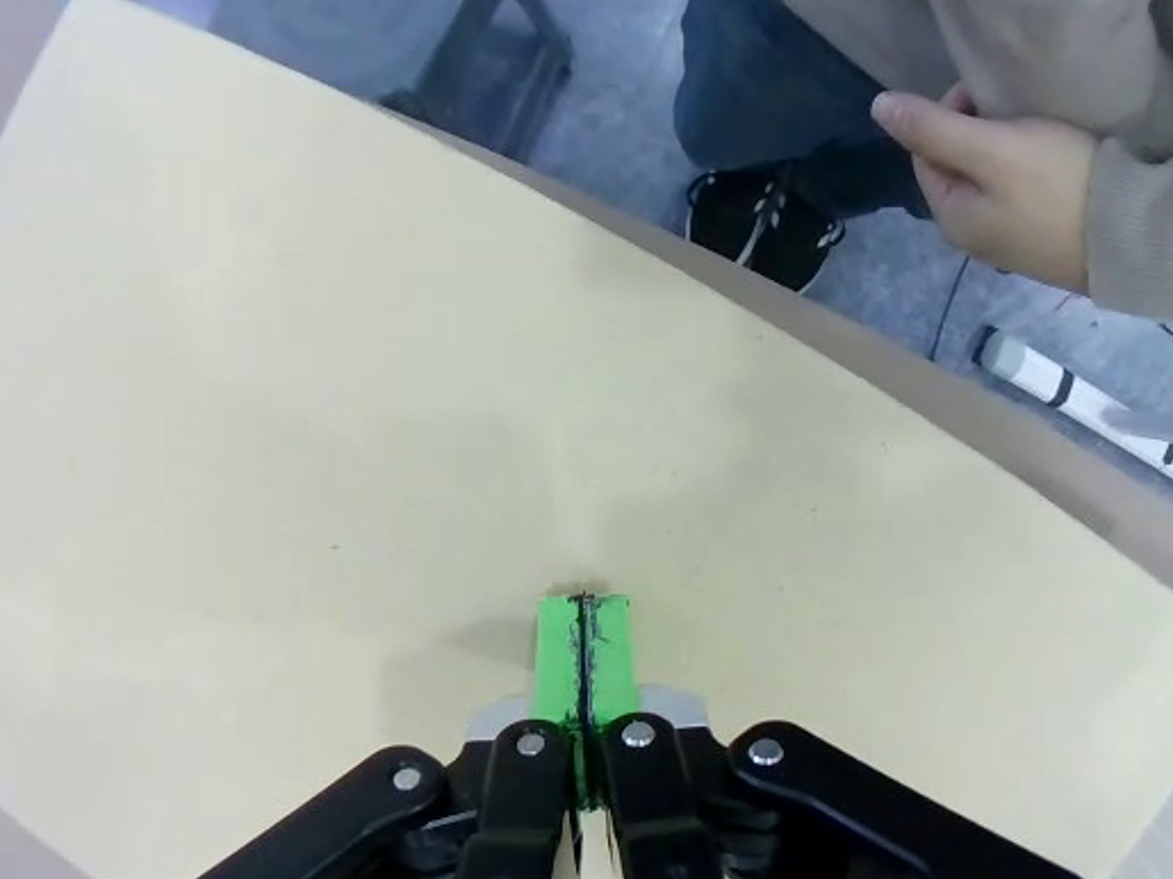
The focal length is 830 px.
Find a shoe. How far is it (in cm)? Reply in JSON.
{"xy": [745, 215], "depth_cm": 97.0}
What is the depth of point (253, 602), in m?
0.159
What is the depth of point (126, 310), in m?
0.149
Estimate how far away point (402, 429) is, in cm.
15.3
